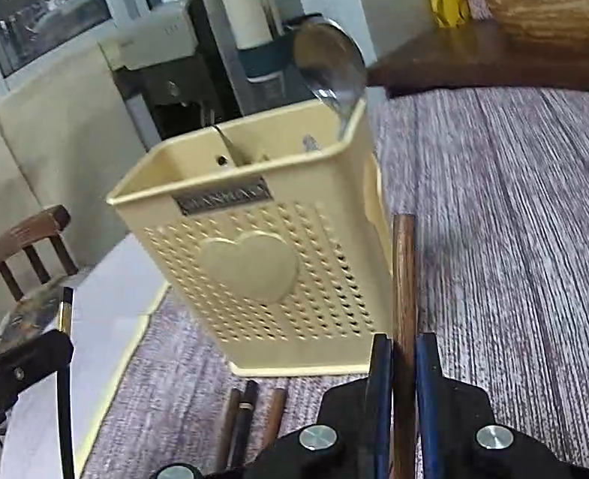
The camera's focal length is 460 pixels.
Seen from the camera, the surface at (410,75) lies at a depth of 77.8 centimeters.
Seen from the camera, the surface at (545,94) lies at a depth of 50.4 centimeters.
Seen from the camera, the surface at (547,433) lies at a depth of 20.0 centimeters.
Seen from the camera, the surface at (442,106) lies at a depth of 57.0 centimeters.
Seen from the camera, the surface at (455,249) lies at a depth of 34.2 centimeters.
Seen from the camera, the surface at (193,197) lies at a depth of 22.5 centimeters.
